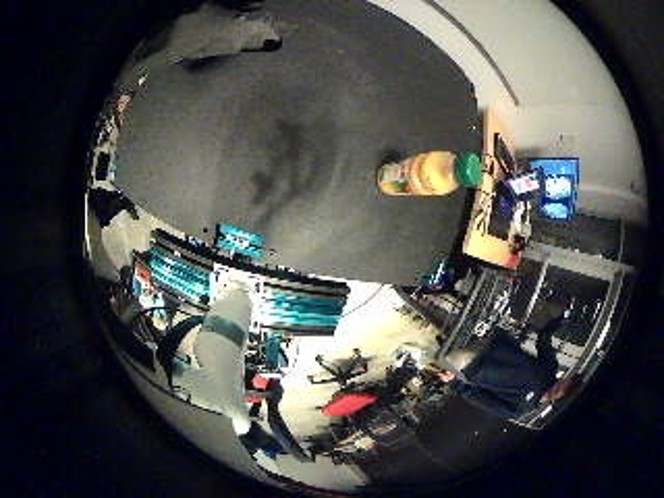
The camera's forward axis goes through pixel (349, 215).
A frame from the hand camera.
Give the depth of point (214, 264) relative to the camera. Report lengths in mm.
293 mm.
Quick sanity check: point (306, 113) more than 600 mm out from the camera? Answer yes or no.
No.
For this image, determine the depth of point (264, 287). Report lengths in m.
0.343 m.
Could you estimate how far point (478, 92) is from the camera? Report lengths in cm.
55.0 cm.
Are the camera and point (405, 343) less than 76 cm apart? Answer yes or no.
No.
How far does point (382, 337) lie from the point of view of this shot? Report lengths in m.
1.482 m.
